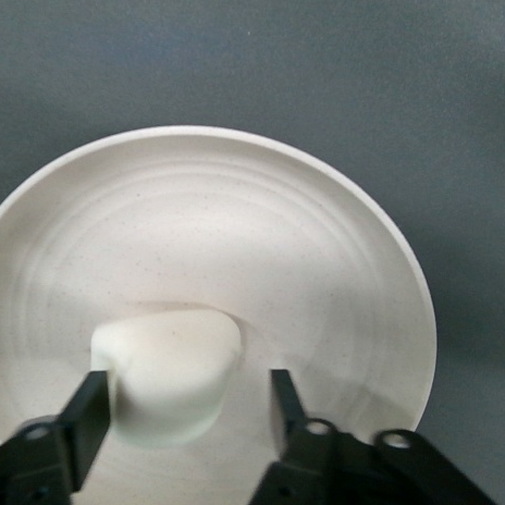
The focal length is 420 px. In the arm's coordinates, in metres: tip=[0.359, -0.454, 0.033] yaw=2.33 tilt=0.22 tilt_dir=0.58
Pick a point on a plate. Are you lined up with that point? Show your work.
Plate: pixel (149, 221)
Where the gripper would land: (190, 407)
Gap right in the picture ~ -0.019 m
Gap up in the picture ~ 0.066 m
Picture right, in the arm's axes = (cos(yaw), sin(yaw)) = (cos(2.33), sin(2.33)) = (-0.688, 0.725)
Picture up, in the arm's axes = (-sin(yaw), cos(yaw)) = (-0.725, -0.688)
Move = gap right * picture right + gap up * picture up = -0.019 * (-0.688, 0.725) + 0.066 * (-0.725, -0.688) = (-0.035, -0.059) m
Target = tip + move = (0.359, -0.454) + (-0.035, -0.059) = (0.324, -0.513) m
Distance to move = sqrt((-0.035)**2 + (-0.059)**2) = 0.069 m
Lined up (within 0.02 m)? 0.069 >= 0.02, so no
